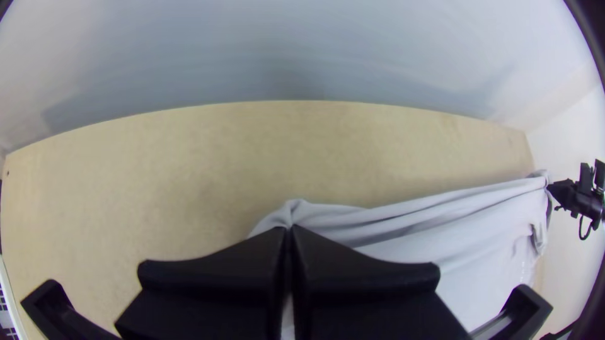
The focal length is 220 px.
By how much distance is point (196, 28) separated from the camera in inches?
7.55

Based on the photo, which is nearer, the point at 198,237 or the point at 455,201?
the point at 198,237

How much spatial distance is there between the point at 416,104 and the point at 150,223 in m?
0.513

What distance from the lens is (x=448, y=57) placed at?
26.6cm

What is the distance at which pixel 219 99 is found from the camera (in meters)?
0.320

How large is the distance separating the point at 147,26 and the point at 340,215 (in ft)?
0.908

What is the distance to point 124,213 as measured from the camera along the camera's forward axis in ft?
0.401

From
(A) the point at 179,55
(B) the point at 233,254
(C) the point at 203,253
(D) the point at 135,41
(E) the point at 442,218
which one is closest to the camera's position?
(B) the point at 233,254

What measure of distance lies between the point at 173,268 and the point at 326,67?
0.323 meters

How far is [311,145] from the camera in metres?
0.164

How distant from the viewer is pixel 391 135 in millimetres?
183

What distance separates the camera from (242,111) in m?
0.162

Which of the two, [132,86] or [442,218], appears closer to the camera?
[442,218]

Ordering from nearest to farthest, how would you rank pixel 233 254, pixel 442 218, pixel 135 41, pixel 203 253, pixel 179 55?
1. pixel 233 254
2. pixel 203 253
3. pixel 442 218
4. pixel 135 41
5. pixel 179 55

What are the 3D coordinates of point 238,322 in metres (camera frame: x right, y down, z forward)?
(-0.009, 0.029, 0.034)

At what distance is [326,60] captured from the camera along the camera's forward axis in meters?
0.281

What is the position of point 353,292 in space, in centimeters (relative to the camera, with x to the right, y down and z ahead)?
(1.3, 2.4, 3.8)

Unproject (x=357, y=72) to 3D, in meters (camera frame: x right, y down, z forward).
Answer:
(0.114, -0.164, 0.311)

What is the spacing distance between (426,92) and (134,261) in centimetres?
53.0

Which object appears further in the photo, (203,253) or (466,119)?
(466,119)

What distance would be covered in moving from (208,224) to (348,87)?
0.318 meters

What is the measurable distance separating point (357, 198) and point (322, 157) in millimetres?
41

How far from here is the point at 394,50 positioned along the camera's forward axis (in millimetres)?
262
